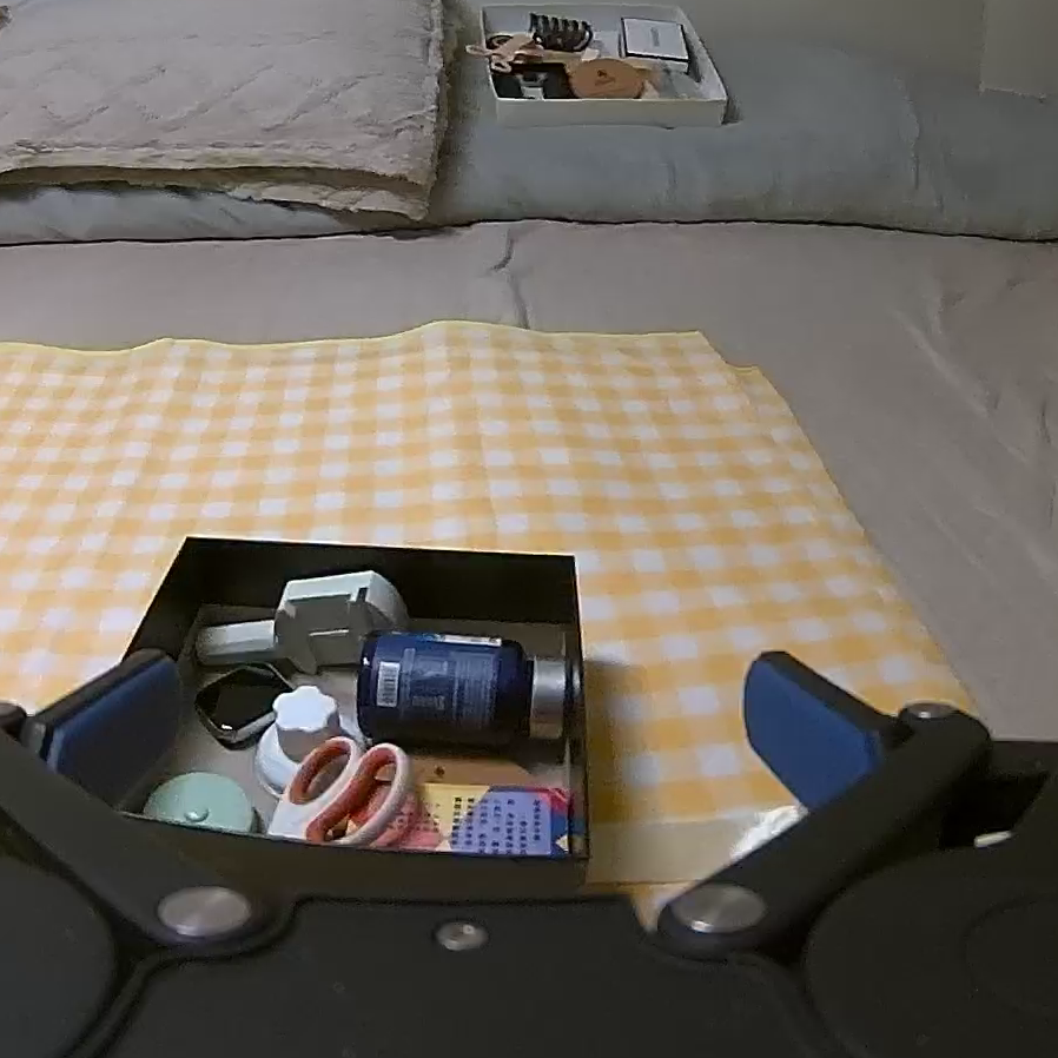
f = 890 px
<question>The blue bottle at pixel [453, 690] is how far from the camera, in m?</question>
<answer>0.41 m.</answer>
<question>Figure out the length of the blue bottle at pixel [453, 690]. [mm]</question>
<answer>105 mm.</answer>
